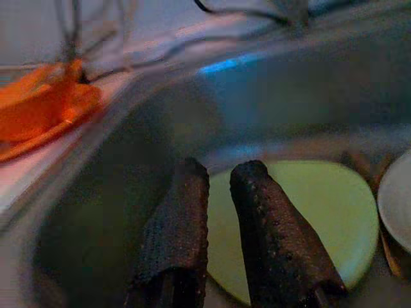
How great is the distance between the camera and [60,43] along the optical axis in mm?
459

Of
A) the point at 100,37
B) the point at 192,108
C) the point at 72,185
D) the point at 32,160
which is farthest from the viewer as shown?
the point at 100,37

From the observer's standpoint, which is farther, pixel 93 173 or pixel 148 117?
pixel 148 117

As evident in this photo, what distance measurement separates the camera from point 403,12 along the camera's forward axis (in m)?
0.295

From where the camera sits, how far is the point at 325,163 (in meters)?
0.359

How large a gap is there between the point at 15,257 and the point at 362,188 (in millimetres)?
348

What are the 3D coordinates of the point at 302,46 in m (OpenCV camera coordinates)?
(0.126, -0.135, 0.325)

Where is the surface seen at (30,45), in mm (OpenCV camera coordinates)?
(-325, -199, 474)

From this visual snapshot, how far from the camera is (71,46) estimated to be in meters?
0.452

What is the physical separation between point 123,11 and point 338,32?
0.324 meters

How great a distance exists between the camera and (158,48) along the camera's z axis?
44.3cm

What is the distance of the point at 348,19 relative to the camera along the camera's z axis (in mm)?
333

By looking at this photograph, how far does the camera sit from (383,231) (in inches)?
11.03

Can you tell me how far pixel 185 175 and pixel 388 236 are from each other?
294 millimetres

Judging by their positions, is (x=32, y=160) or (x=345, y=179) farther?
(x=345, y=179)

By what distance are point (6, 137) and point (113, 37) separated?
24.0cm

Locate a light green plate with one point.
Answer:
(307,211)

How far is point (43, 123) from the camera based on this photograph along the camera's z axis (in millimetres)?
320
